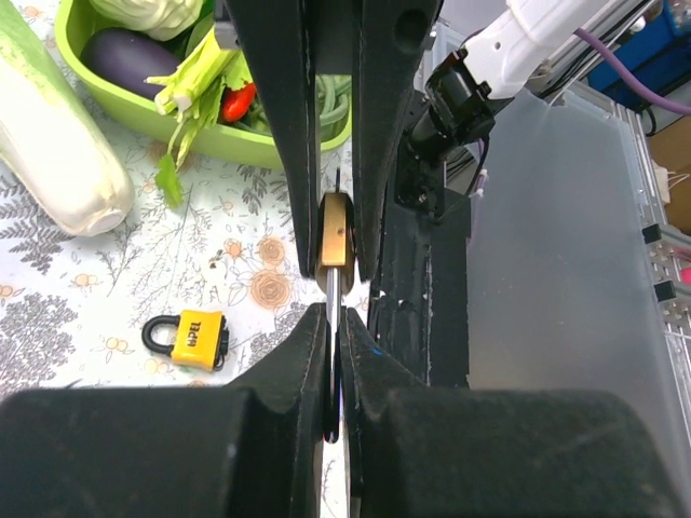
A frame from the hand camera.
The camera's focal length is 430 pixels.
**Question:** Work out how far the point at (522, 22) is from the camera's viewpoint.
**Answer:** 15.2 inches.

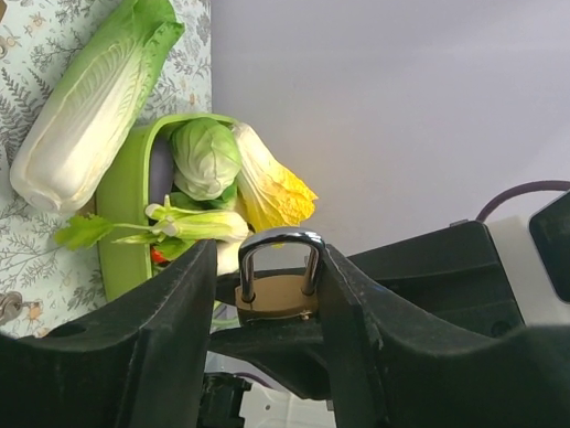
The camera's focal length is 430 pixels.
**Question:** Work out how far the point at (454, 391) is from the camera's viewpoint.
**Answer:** 1.8 inches.

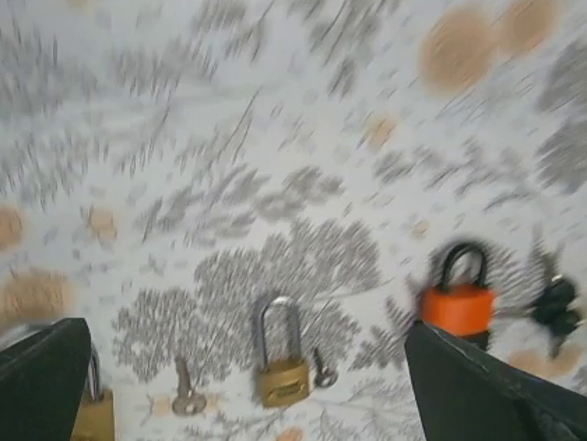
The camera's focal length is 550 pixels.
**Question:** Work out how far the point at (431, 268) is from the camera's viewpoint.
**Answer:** 13.1 inches.

